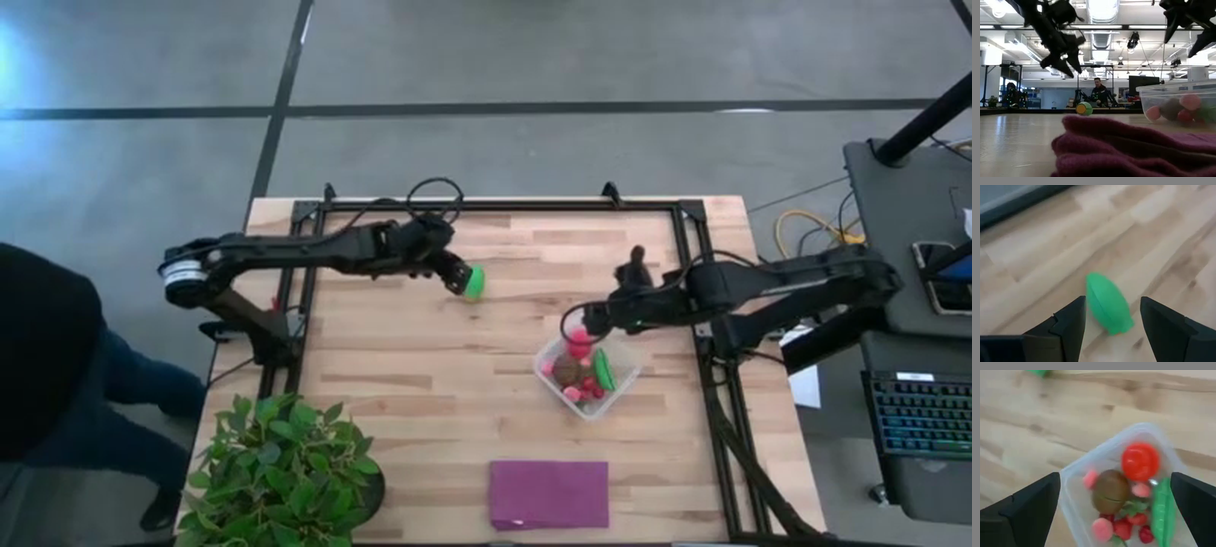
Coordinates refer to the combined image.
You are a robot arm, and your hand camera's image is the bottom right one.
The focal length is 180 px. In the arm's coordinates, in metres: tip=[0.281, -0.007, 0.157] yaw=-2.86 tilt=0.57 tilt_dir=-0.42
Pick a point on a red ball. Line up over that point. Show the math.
Red ball: pixel (1140, 461)
Where the gripper would land: (1156, 464)
Gap right in the picture ≈ -0.019 m
Gap up in the picture ≈ 0.004 m
Picture right, in the arm's axes = (cos(yaw), sin(yaw)) = (cos(-2.86), sin(-2.86)) = (-0.961, -0.278)
Picture up, in the arm's axes = (-sin(yaw), cos(yaw)) = (0.278, -0.961)
Move = gap right · picture right + gap up · picture up = -0.019 · (-0.961, -0.278) + 0.004 · (0.278, -0.961) = (0.019, 0.001) m
New position = tip + move = (0.281, -0.007) + (0.019, 0.001) = (0.300, -0.006) m
Distance to move = √(0.019² + 0.001²) = 0.019 m
Already lined up (within 0.02 m)? 0.019 < 0.02, so yes
